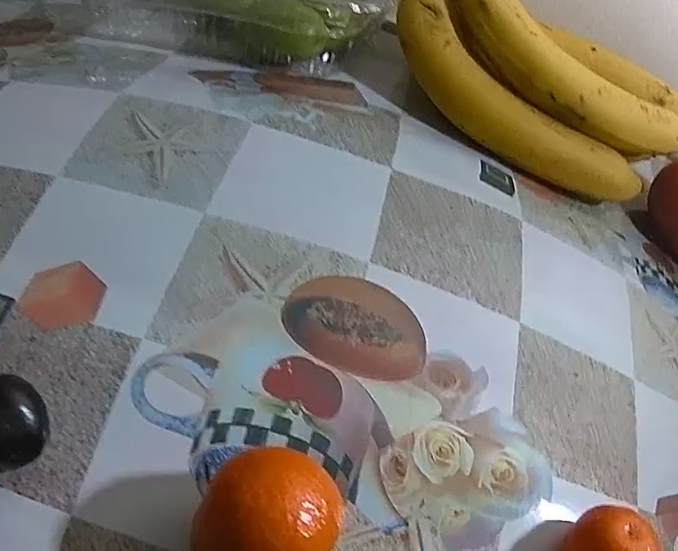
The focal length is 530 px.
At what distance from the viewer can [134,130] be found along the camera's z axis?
225 millimetres

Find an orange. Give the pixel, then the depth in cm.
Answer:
(266, 532), 10.5 cm

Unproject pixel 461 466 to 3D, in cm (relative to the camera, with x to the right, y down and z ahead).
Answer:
(4.2, 6.2, 16.6)

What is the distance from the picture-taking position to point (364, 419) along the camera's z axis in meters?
0.17

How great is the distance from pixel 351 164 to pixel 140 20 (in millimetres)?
176

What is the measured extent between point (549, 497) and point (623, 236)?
0.18 meters

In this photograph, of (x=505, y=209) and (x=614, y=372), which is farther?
(x=505, y=209)

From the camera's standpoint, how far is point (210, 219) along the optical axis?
20.2cm

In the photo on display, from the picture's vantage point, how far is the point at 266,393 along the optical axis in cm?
16.4

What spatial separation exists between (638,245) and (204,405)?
0.26 m

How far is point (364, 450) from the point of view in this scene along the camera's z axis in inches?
6.32

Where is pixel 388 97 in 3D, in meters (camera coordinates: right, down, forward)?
(0.030, -0.107, 0.300)

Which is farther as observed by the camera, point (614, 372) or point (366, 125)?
point (366, 125)

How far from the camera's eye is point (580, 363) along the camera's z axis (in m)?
0.21

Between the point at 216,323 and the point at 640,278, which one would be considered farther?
the point at 640,278

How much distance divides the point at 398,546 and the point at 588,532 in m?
0.06

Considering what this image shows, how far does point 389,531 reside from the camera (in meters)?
0.15

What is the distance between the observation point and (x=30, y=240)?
0.18 metres

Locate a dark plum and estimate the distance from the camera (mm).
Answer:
(5, 422), 118 mm
